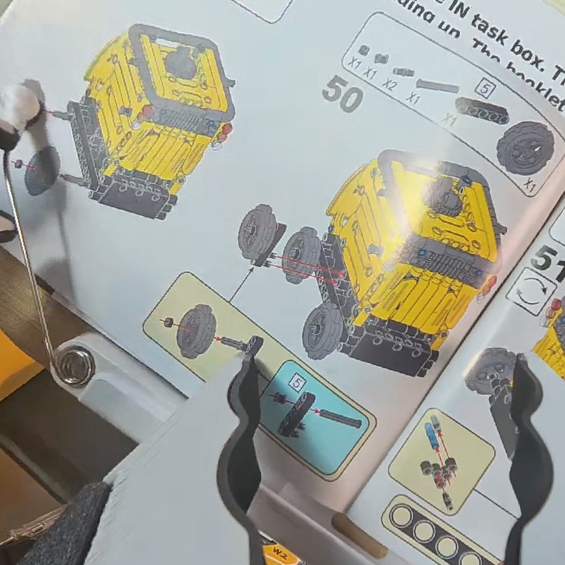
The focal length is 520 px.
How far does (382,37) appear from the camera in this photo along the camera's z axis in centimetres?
16.5

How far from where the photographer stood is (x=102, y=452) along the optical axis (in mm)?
353

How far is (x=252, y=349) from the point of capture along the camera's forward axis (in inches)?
5.97

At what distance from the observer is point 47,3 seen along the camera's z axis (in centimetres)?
20.5

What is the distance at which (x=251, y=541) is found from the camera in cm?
7.4

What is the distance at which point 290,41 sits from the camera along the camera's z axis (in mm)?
176

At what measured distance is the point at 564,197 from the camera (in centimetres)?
14.5

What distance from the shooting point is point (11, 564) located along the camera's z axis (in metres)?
0.26
